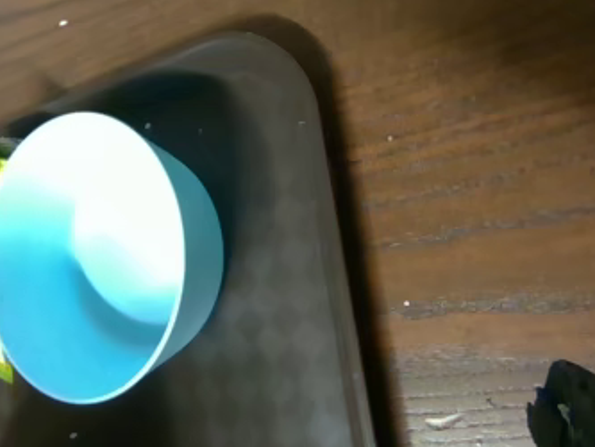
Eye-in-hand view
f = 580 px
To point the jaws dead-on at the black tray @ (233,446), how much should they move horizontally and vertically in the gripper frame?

left: 4 mm / down: 126 mm

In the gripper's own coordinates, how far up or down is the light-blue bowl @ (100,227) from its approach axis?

down: 61 mm

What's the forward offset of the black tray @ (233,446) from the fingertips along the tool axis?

around 111 mm

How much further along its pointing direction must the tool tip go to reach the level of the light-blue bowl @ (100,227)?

around 189 mm

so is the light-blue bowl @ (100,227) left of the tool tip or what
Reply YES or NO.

YES

